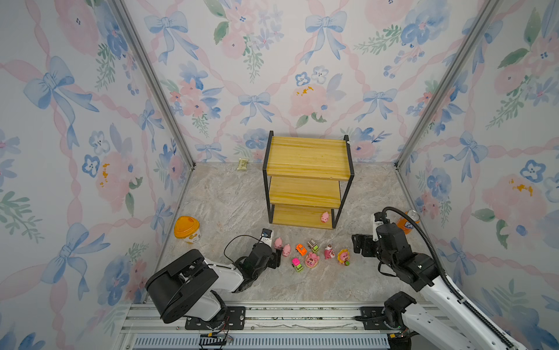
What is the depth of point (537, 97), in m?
0.580
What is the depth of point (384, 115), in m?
1.031
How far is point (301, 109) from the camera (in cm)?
101.2
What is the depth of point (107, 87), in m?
0.661
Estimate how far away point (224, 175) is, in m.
1.176
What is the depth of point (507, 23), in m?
0.676
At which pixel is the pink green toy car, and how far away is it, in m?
(296, 261), 0.855 m
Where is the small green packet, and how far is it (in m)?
(242, 165), 1.199 m
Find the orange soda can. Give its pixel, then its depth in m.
(404, 223), 0.899 m
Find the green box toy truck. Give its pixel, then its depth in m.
(311, 243), 0.894 m
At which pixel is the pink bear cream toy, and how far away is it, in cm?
(329, 252), 86.0 cm
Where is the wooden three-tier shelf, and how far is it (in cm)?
(307, 182), 91.8 cm
